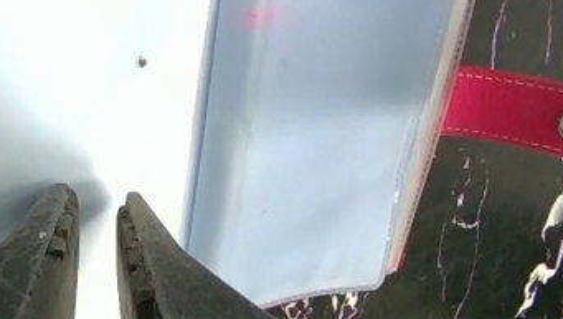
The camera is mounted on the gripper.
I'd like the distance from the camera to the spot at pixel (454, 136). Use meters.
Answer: 0.240 m
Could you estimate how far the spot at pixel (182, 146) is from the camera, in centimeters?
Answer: 15.9 cm
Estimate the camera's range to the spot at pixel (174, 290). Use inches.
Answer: 3.6 in
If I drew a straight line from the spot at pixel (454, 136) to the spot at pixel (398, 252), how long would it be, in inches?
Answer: 1.8 in
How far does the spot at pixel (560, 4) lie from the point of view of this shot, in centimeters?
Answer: 25.5 cm
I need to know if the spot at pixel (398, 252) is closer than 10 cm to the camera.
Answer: no
